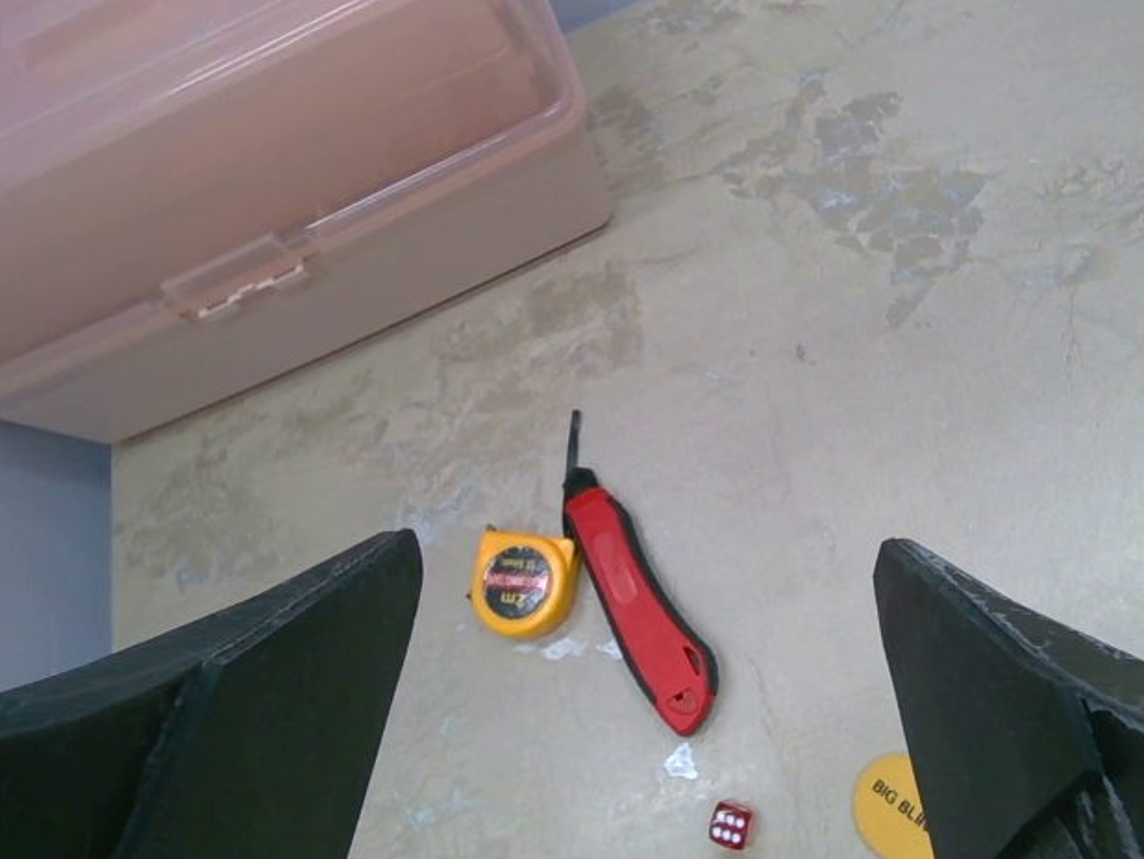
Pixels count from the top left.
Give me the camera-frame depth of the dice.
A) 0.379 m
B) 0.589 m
A)

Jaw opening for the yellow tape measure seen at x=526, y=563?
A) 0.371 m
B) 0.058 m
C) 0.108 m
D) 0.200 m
B)

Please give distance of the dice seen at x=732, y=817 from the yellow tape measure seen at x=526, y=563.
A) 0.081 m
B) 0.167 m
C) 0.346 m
B)

